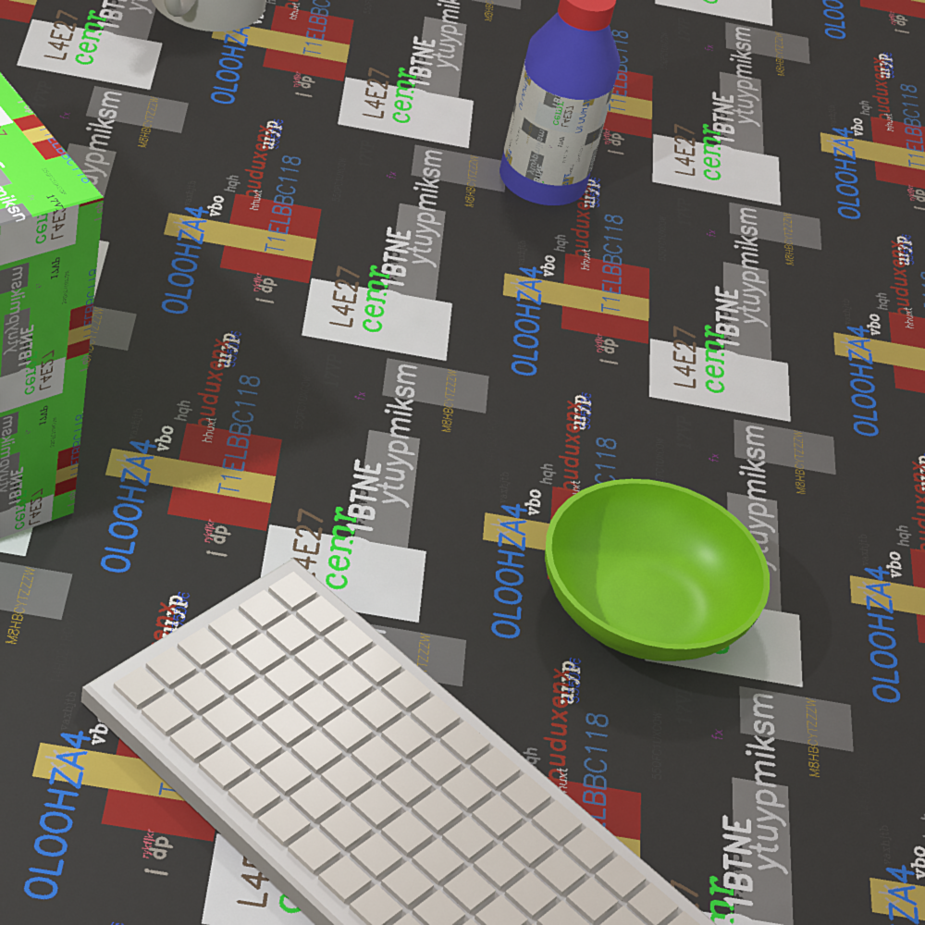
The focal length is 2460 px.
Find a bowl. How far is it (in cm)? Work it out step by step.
Position in the image: (655, 569)
Edges: (547, 534), (763, 607)
Span in pixels = sqrt((763 - 547)**2 + (607 - 534)**2) = 228 px
Physical span ~ 11.0 cm
Distance = focal length * physical span / span in pixels = 2460 * 11.0 / 228 = 118.7 cm
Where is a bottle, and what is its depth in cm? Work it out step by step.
Position in the image: (561, 104)
Edges: (519, 88), (607, 109)
Span in pixels = sqrt((607 - 519)**2 + (109 - 88)**2) = 90 px
Physical span ~ 5.1 cm
Distance = focal length * physical span / span in pixels = 2460 * 5.1 / 90 = 139.4 cm
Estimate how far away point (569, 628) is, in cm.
119.3
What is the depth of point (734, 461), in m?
1.298
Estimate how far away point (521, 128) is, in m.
1.400
